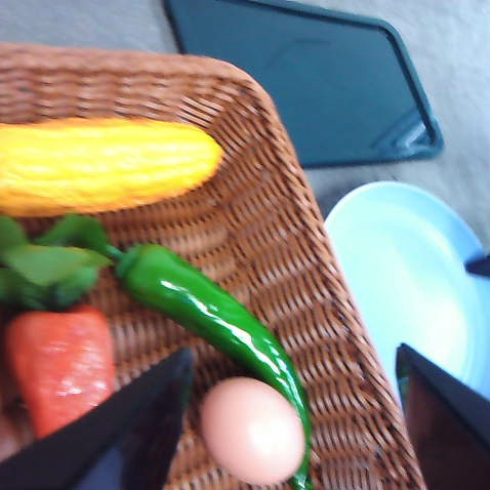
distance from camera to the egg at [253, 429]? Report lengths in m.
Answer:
0.22 meters.
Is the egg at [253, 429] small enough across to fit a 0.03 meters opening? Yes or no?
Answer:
No.
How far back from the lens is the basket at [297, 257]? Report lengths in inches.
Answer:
11 inches.
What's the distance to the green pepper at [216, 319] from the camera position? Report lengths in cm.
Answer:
24 centimeters.
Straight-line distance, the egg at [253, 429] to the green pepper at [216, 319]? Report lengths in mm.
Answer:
57 millimeters.
